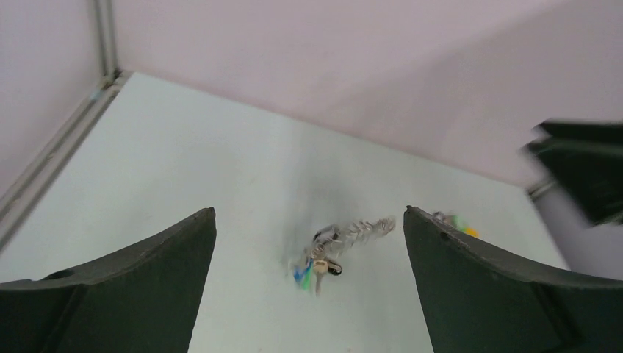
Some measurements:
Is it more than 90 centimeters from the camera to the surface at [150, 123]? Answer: no
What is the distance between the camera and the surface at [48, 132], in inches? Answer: 21.3 inches
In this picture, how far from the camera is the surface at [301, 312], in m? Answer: 0.481 meters
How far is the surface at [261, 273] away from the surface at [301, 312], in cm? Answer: 8.5 centimeters
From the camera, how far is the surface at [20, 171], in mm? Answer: 492 millimeters
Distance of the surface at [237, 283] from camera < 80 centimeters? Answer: yes
